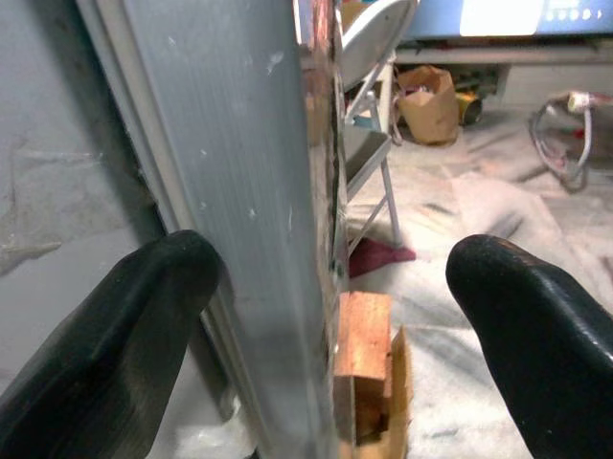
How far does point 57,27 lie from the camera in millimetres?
68

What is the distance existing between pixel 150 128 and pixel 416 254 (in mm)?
1143

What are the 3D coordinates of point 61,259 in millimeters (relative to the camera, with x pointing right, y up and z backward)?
(-61, -8, -95)

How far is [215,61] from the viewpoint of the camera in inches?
2.77

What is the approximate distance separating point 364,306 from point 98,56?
0.779 metres

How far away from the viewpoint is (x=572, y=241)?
1.172 m

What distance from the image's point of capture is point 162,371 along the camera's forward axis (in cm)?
7.3

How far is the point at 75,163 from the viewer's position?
3.22 inches

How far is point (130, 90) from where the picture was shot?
0.242 feet

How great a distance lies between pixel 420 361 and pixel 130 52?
948 mm

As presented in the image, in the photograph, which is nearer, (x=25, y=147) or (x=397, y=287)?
(x=25, y=147)

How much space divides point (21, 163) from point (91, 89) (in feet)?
0.075

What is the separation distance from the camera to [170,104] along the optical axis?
74mm

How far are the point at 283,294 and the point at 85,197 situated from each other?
0.173 feet

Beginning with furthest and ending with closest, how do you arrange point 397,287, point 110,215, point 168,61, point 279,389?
point 397,287, point 279,389, point 110,215, point 168,61

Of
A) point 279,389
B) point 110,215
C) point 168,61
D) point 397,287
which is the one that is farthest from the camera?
point 397,287

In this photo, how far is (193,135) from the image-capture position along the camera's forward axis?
0.078m

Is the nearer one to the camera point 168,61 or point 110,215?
point 168,61

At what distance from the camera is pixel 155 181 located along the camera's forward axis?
8.7 centimetres

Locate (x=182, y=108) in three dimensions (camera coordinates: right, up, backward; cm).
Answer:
(-2.4, 2.3, -7.5)

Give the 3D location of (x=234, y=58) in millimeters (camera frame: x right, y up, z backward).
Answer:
(-14, 30, -70)

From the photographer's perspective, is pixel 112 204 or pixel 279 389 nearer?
pixel 112 204

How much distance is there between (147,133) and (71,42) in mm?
20
